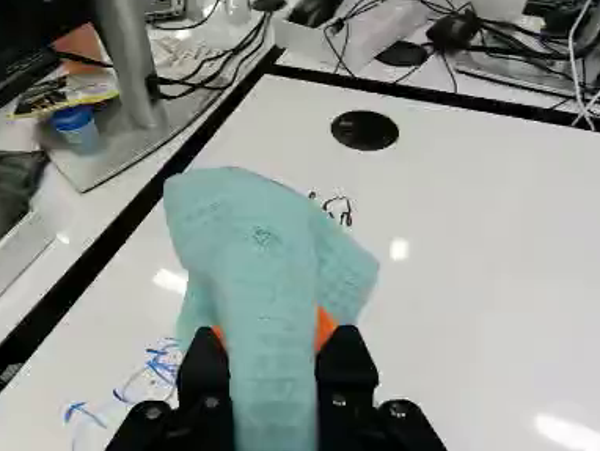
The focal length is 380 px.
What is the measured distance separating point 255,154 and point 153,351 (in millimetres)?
274

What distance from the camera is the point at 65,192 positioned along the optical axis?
19.61 inches

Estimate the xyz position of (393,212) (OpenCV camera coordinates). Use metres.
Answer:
(0.101, -0.012, 0.420)

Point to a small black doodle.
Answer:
(335, 208)

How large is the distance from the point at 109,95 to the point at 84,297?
1.209ft

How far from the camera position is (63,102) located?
0.538m

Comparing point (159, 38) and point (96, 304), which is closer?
point (96, 304)

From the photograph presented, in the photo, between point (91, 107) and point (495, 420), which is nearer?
point (495, 420)

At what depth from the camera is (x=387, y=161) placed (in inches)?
18.83

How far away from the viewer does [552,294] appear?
1.153ft

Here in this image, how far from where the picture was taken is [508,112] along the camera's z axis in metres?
0.564

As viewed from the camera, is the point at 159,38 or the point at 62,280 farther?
the point at 159,38

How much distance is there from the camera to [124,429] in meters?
0.110

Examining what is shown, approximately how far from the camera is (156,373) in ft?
0.939

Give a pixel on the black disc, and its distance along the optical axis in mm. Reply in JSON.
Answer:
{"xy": [366, 131], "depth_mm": 518}

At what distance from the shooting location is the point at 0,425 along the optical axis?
0.249 meters

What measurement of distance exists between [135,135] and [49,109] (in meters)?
0.124

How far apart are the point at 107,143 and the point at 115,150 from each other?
23 mm

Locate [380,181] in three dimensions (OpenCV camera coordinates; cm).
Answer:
(9.4, -5.0, 45.3)
